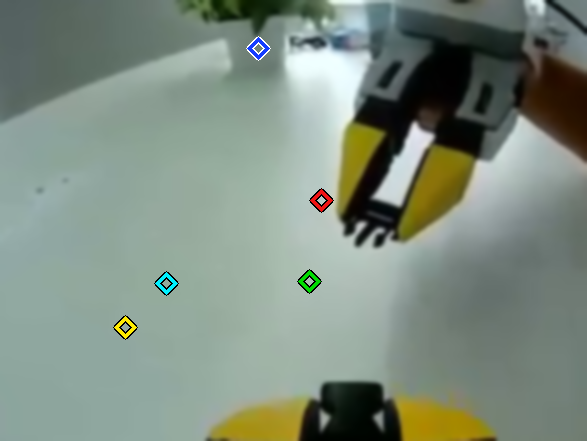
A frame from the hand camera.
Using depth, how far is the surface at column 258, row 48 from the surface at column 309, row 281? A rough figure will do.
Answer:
roughly 77 centimetres
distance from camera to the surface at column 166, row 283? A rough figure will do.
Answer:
roughly 27 centimetres
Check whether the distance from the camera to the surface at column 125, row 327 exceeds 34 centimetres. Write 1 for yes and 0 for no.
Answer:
0
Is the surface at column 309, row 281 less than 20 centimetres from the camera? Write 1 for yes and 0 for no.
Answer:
0
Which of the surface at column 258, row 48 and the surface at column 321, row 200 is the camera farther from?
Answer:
the surface at column 258, row 48
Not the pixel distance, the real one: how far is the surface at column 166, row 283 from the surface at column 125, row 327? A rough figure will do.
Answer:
roughly 5 centimetres
